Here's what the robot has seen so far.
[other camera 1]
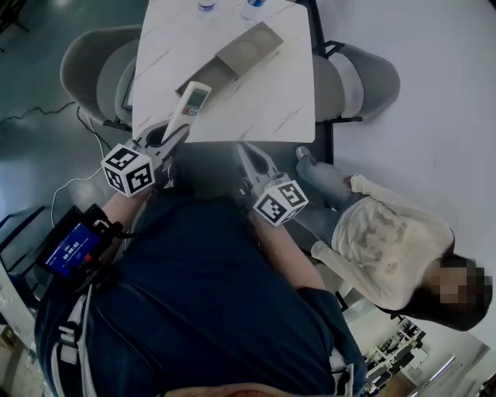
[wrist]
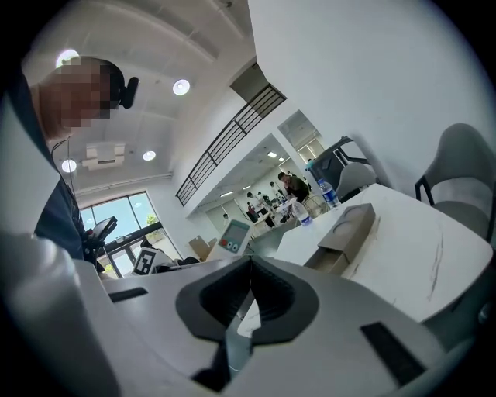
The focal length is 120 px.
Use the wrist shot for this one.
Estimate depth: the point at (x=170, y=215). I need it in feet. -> 14.8 ft
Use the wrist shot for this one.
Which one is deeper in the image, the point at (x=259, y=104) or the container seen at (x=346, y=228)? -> The point at (x=259, y=104)
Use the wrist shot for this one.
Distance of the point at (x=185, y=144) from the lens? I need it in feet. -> 13.9 ft
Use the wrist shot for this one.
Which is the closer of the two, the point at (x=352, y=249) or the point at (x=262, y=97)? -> The point at (x=352, y=249)
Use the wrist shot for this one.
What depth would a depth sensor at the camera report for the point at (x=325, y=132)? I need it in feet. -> 6.8 ft
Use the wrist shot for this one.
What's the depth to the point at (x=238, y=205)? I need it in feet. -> 18.7 ft
